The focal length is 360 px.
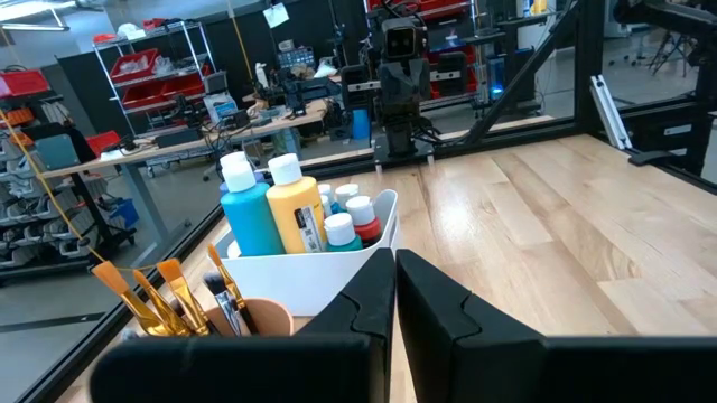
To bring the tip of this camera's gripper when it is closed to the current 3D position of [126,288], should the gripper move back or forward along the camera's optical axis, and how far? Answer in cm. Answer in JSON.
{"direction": "forward", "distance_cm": 7.2}

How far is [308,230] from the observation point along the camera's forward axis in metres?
0.343

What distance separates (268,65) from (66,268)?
311.3 cm

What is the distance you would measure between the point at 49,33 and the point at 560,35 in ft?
18.754

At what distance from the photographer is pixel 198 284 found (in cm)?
49.5

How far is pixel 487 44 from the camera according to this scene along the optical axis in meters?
3.655

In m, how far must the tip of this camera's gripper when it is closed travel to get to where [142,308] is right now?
0.146

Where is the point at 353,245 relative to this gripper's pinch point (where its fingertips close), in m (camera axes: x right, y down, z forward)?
(-0.018, 0.020, 0.236)

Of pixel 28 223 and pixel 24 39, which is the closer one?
pixel 28 223

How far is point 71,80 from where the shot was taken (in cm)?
444.1

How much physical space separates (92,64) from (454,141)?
5.312 meters

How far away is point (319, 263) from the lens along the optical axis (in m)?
0.341

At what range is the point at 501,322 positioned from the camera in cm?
6.2

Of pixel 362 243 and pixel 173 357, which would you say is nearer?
pixel 173 357

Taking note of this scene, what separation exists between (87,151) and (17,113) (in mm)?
441

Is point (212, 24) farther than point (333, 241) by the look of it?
Yes

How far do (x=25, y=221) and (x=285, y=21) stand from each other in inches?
132.37

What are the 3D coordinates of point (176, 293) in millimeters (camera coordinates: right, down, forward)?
(-100, 48, 194)

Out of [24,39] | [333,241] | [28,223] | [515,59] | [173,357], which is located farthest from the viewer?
[24,39]

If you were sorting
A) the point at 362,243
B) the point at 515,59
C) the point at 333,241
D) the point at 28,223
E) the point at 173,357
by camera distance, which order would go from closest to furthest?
the point at 173,357
the point at 333,241
the point at 362,243
the point at 28,223
the point at 515,59

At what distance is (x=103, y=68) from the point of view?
14.481 feet

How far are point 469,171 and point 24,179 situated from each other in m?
2.848

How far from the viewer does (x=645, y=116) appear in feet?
2.236

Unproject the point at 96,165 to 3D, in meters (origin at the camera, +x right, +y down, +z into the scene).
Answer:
(-1.574, -0.236, 2.137)

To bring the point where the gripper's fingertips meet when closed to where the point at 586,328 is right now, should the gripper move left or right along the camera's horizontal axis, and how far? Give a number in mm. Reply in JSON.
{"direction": "right", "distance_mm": 175}

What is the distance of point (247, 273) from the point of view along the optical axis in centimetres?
36.9

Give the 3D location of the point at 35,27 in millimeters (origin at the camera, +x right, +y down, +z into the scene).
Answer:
(-3756, -2043, 4147)
